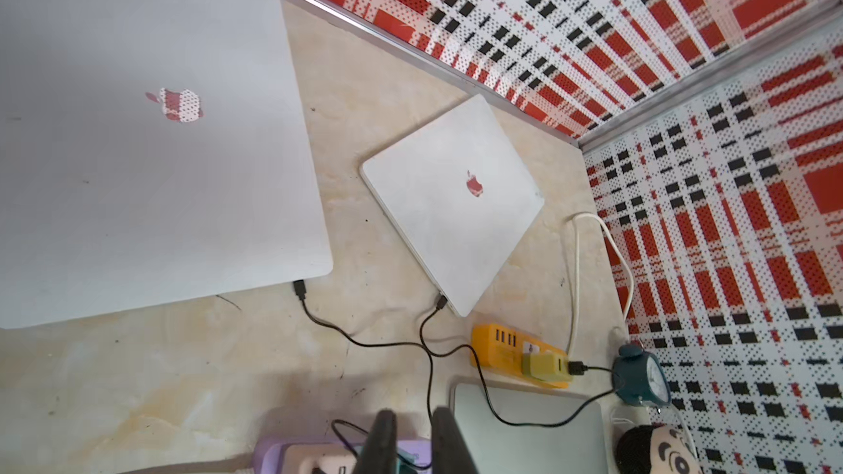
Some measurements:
Operator: Tell me the sideways offset of the boxy orange power strip relative to the end effector. Reply in plain English.
Robot: Taken left-right from the claw, the boxy orange power strip is located 0.114 m to the right.
Operator: right of the claw: the white laptop seen at (452, 186)? Reply YES or NO.
Robot: YES
Operator: Still short of the boxy orange power strip after the jaws advance 0.2 m straight ahead? Reply YES or NO.
Robot: YES
